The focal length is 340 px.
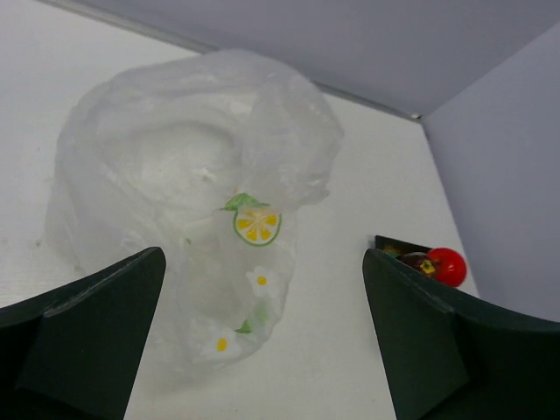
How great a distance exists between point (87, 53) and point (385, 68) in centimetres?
59.4

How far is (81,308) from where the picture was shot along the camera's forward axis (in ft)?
0.289

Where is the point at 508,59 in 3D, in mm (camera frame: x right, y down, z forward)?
(536, -361, 779)

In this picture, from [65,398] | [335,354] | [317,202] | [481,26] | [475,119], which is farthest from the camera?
[475,119]

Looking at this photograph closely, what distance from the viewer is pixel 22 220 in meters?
0.383

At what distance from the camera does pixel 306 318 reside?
0.516 metres

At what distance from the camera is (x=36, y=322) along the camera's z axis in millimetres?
72

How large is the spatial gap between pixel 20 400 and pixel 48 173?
428mm

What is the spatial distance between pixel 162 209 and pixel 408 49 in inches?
23.95

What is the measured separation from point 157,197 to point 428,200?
0.632 meters

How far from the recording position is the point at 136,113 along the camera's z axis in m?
0.512

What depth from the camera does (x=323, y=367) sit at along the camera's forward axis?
0.496 metres

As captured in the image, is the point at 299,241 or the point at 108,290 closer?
the point at 108,290

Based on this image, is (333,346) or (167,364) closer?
(167,364)

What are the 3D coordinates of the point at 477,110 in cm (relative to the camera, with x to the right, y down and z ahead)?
(50.0, -26.0, 84.1)

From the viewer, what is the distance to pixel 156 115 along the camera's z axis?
52.8 centimetres

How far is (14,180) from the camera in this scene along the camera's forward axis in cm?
39.6
